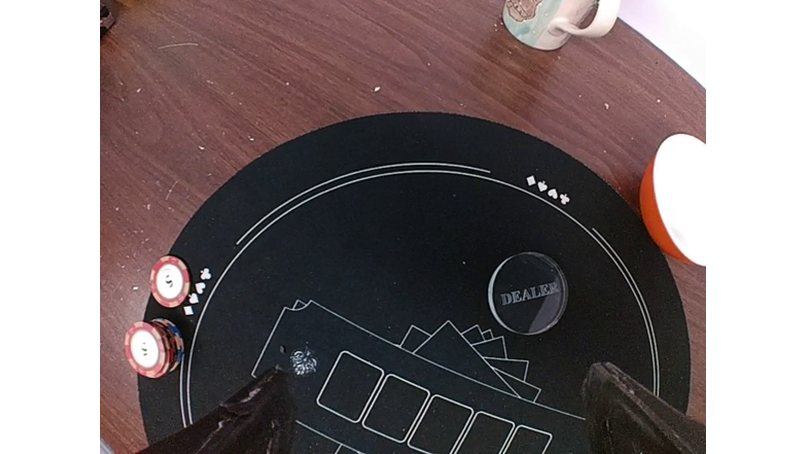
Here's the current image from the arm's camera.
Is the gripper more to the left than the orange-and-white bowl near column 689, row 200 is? yes
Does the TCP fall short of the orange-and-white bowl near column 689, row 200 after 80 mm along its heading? yes
